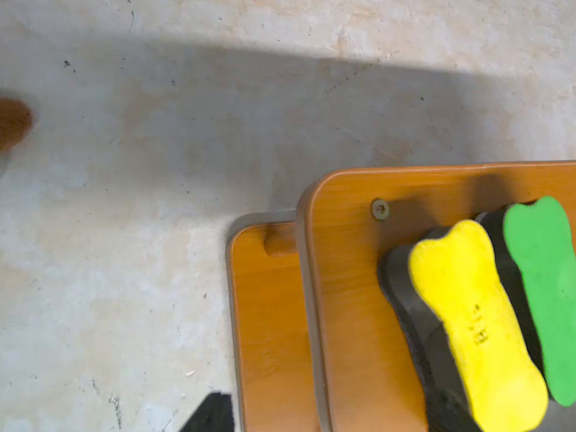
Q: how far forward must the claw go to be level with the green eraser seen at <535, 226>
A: Approx. 0.071 meters.
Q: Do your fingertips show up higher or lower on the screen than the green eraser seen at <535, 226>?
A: Lower.
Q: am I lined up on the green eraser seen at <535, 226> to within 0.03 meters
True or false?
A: False.
